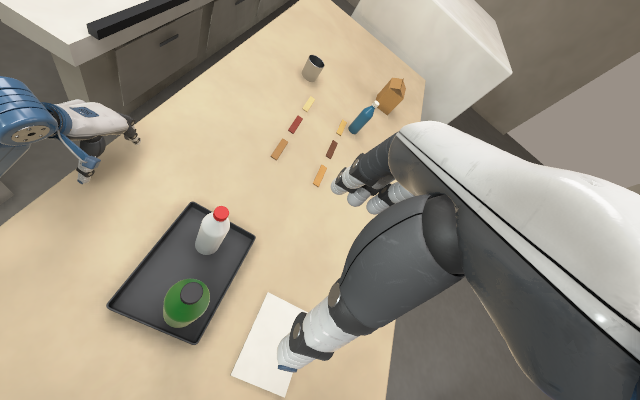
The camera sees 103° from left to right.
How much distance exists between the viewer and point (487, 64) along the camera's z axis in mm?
2025

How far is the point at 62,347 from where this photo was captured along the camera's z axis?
0.534 metres

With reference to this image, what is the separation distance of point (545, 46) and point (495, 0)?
1.086m

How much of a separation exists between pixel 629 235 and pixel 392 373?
7.027ft

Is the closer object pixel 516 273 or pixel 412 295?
pixel 516 273

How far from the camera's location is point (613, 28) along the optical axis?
3.592m

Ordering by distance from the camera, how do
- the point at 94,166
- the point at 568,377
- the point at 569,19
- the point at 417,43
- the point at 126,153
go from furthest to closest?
the point at 569,19 → the point at 417,43 → the point at 126,153 → the point at 94,166 → the point at 568,377

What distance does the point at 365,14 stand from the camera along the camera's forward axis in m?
2.028

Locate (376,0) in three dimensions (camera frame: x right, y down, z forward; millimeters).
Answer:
(428, -1511, 1941)

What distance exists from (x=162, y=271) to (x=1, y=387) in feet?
1.018

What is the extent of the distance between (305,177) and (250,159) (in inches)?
9.00

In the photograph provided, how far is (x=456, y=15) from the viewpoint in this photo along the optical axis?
1935 millimetres

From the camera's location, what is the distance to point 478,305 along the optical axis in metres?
2.525

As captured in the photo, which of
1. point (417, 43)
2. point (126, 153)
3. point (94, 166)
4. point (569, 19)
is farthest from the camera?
point (569, 19)

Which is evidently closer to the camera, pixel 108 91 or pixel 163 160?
pixel 163 160

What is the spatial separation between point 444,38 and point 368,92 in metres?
0.960

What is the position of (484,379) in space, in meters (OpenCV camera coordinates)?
(1.380, 1.506, 2.151)

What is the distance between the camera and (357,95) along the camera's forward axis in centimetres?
152.4

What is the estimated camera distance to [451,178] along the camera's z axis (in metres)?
0.099

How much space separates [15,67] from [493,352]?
4077 millimetres

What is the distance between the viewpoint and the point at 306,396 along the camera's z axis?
70.9 cm

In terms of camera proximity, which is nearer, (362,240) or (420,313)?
(362,240)

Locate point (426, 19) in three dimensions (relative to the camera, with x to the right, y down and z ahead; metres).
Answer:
(0.803, -1.361, 1.933)
